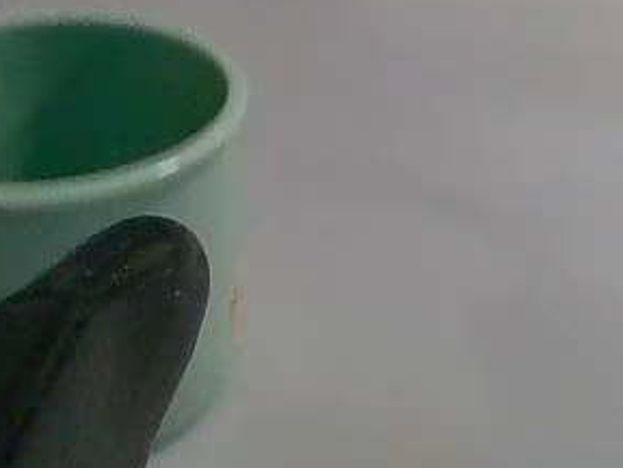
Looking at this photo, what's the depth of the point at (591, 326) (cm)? 25.5
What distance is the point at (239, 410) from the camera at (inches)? 9.0
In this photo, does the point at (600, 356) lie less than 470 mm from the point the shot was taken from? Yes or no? Yes.
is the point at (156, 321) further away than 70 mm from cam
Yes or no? Yes.
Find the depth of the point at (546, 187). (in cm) 31.8
